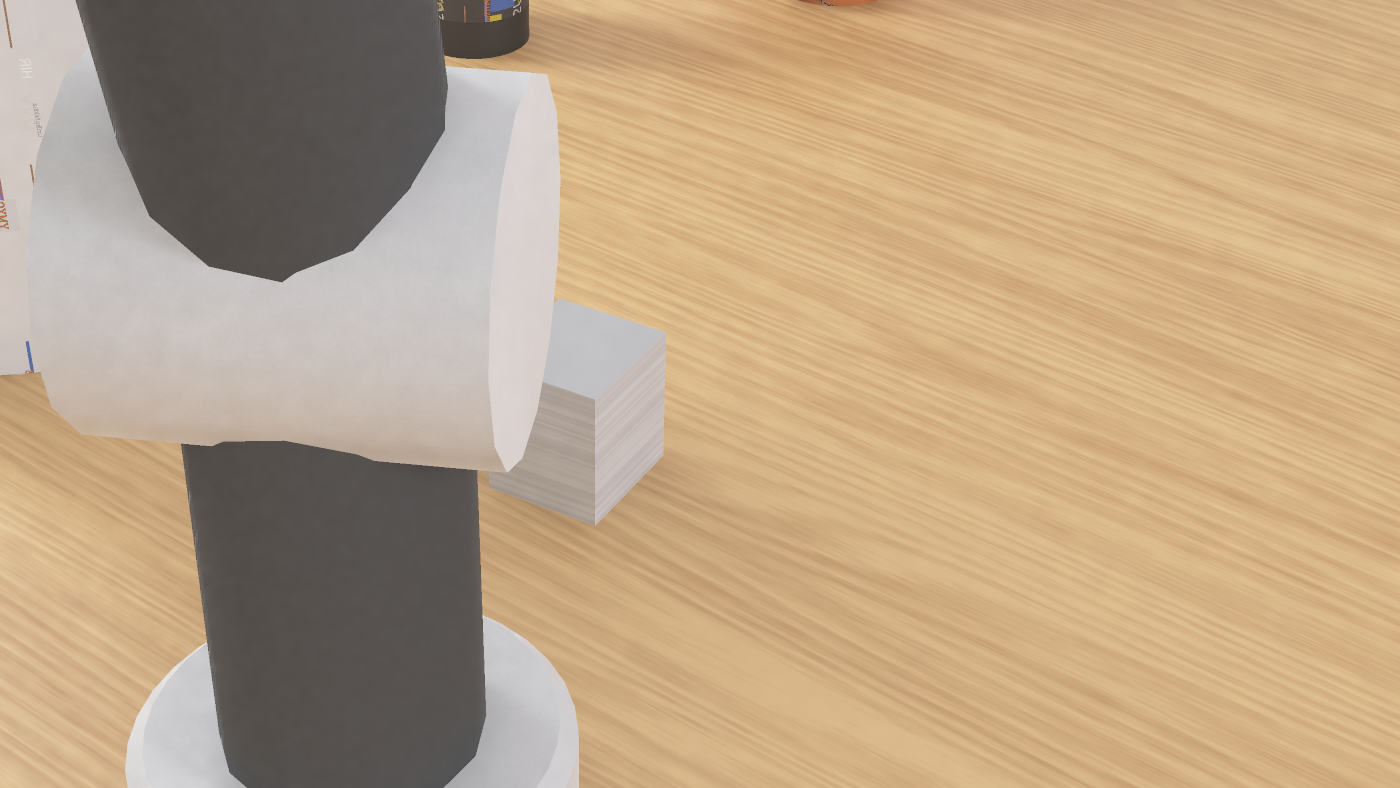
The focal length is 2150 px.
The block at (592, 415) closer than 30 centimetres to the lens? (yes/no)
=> No.
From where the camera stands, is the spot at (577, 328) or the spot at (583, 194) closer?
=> The spot at (577, 328).
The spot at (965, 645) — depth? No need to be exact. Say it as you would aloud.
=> Fifty-five centimetres.
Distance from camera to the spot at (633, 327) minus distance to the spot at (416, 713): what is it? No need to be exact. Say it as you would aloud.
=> Fifteen centimetres.
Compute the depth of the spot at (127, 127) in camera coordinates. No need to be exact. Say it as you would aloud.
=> Thirty-five centimetres.
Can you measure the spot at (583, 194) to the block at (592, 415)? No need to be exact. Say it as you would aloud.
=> Nineteen centimetres.
